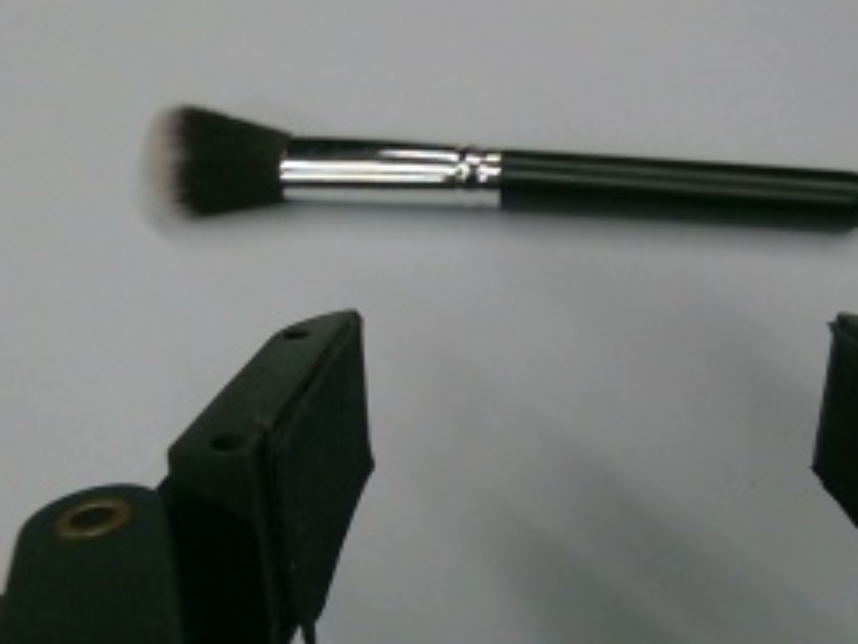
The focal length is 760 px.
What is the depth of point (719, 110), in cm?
17.0
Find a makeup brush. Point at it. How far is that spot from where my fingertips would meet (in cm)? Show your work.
Where the fingertips would meet: pixel (587, 379), depth ≈ 11.2 cm
Makeup brush: pixel (246, 166), depth ≈ 15.9 cm
Ahead = object depth − fingertip depth = 15.9 − 11.2 = 4.7 cm
Right of the fingertips ≈ -6.7 cm
Down from the fingertips ≈ -4.2 cm
Distance = √(ahead² + right² + down²) = √(4.7² + (-6.7)² + (-4.2)²) = 9.2 cm
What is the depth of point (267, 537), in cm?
7.0
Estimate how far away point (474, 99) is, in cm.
17.5
